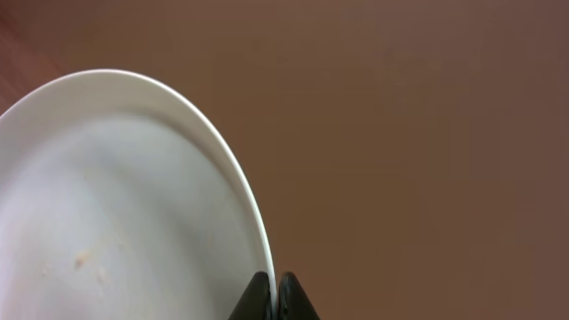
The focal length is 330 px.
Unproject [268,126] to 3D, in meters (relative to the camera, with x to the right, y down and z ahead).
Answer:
(-0.022, -0.045, 0.442)

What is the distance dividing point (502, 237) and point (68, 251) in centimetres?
42.8

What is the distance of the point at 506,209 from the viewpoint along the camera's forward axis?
1.224 feet

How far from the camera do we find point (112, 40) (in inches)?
19.21

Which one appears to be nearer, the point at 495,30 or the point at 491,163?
the point at 495,30

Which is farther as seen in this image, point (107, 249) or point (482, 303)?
point (482, 303)

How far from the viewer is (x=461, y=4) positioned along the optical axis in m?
0.332

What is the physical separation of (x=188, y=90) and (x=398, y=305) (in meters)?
0.422

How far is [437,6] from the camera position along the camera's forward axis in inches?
13.38

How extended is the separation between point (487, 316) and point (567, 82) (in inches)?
11.38

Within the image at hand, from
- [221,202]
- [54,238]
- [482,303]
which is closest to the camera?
[221,202]

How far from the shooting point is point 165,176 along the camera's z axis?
113mm

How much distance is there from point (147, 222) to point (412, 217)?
14.39 inches

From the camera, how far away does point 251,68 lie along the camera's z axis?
0.429 m

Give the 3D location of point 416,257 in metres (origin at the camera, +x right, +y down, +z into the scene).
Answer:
(0.170, 0.126, 0.424)

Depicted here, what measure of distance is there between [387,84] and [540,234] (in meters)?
0.240

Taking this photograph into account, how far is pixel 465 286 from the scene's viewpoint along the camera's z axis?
1.355 feet

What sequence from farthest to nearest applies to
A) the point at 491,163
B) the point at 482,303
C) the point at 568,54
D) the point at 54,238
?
the point at 482,303
the point at 491,163
the point at 568,54
the point at 54,238

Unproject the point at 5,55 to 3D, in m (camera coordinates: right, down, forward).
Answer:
(-0.420, -0.157, 0.477)

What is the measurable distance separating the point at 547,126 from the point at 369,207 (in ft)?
0.671

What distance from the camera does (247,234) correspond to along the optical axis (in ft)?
0.335

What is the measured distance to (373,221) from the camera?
0.430m

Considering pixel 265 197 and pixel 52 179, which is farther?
pixel 265 197
